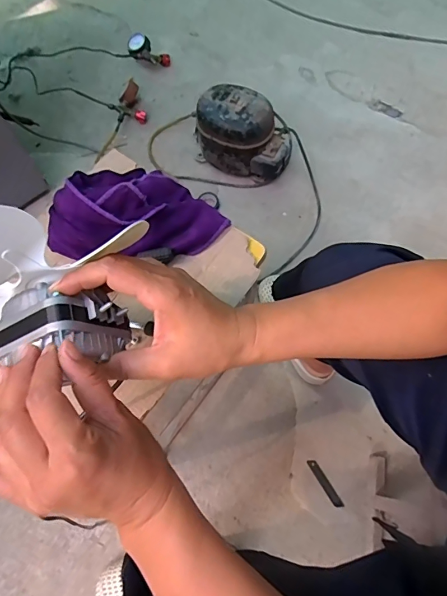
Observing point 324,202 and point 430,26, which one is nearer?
point 324,202

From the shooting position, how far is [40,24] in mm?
1264

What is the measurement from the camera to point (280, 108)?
1056 millimetres

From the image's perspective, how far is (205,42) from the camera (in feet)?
3.87

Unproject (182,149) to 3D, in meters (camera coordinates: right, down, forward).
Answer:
(-0.109, -0.399, 1.084)

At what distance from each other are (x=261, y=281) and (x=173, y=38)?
81.4 cm

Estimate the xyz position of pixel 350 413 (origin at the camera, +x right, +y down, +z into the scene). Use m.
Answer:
(0.256, 0.233, 0.816)

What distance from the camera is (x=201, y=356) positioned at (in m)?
0.30

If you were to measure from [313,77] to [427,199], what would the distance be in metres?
0.48

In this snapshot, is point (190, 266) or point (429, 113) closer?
point (190, 266)

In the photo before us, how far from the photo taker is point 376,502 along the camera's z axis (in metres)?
0.74

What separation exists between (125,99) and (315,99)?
1.704ft

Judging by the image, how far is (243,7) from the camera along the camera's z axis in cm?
122.1

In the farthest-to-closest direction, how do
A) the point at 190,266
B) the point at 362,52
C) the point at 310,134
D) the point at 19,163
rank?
the point at 362,52
the point at 310,134
the point at 19,163
the point at 190,266

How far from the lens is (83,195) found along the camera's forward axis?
0.44 m

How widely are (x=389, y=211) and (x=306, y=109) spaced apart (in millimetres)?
355

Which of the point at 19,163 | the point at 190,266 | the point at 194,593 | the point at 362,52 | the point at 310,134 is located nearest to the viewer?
the point at 194,593

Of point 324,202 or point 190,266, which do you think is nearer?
point 190,266

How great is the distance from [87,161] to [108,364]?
935mm

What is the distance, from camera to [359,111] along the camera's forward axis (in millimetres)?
1116

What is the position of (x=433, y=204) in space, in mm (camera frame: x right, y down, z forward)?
(517, -231, 997)

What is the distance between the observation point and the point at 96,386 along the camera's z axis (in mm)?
259

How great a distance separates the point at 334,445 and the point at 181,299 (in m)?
0.65
